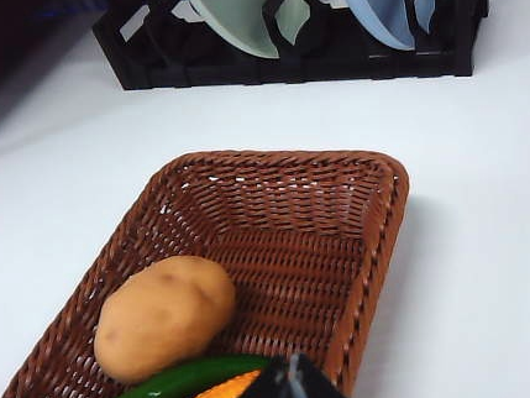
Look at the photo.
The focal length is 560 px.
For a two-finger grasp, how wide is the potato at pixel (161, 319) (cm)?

Roughly 6.2 cm.

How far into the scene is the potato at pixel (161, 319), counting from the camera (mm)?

Roughly 330 mm.

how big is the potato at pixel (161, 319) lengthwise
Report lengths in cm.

Roughly 9.2 cm.

